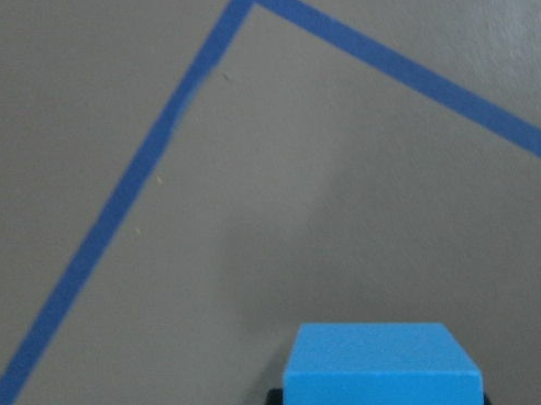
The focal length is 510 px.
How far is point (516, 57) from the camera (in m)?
0.21
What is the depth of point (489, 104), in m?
0.21
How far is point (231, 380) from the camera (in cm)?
19.7
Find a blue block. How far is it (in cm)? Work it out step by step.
Pixel: (389, 363)
Edge pixels: (288, 364), (474, 364)
Size in pixels = 474 - 288 = 186 px
True size: about 5.0 cm
Distance from the camera = focal length * true size / size in pixels = 510 * 5.0 / 186 = 13.7 cm
